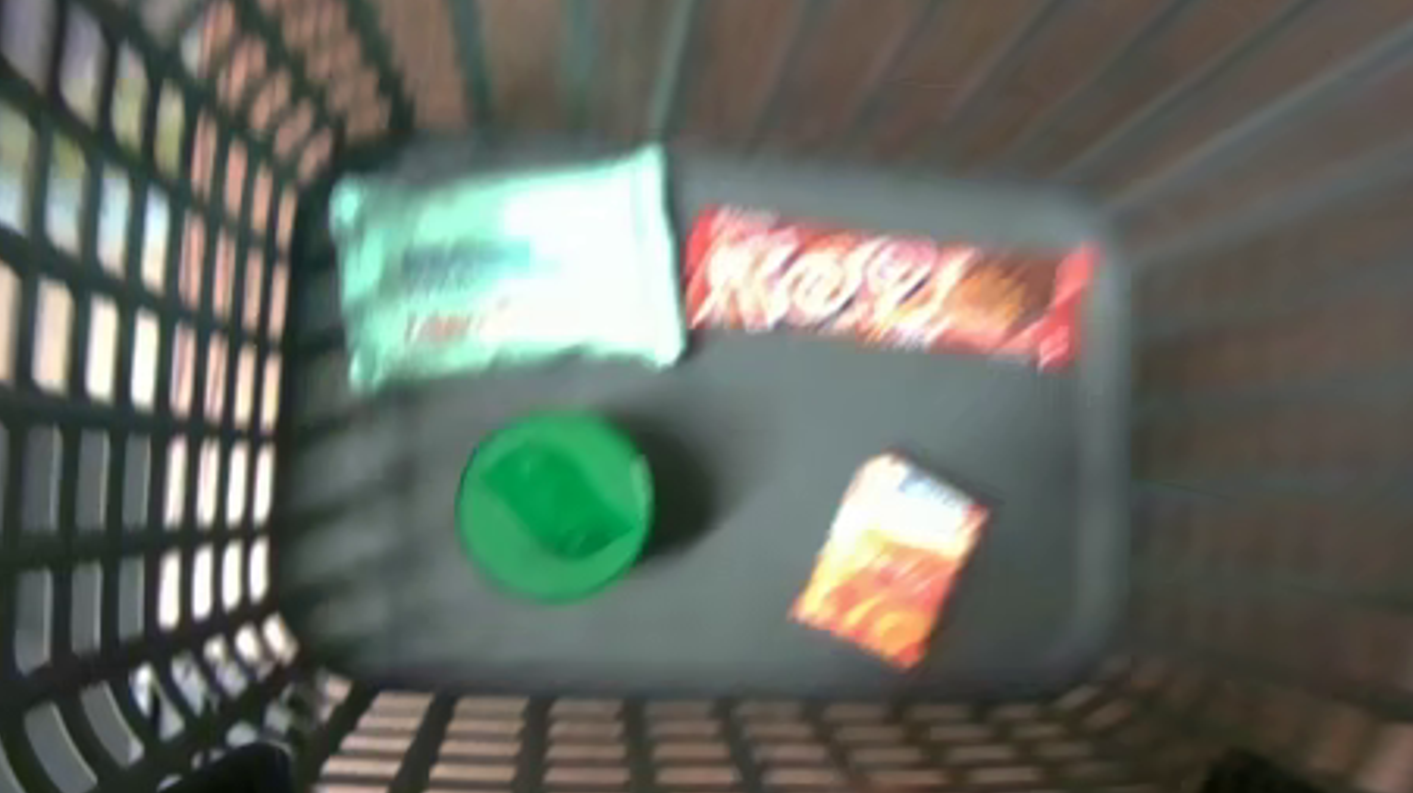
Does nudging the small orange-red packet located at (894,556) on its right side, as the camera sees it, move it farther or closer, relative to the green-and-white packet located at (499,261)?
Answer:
closer
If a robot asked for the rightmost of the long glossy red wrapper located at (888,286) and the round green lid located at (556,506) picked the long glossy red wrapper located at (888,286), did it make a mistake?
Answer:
no
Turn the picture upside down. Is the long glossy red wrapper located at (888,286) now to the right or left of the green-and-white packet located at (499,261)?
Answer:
left
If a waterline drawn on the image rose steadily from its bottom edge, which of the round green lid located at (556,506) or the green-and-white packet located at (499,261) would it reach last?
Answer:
the green-and-white packet
